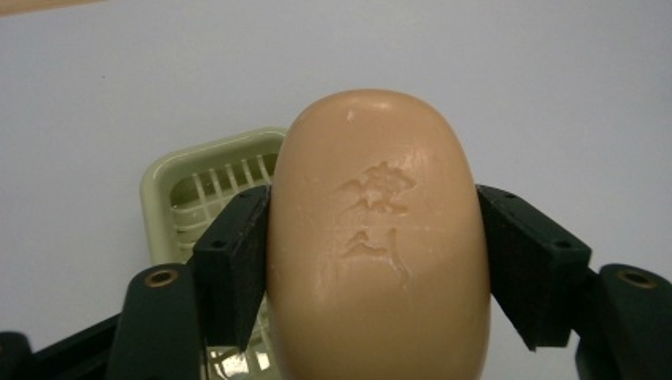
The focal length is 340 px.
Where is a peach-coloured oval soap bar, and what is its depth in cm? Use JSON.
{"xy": [379, 285], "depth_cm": 7.1}
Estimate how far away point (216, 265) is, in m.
0.07
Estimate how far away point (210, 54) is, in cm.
25.6
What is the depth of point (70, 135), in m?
0.21
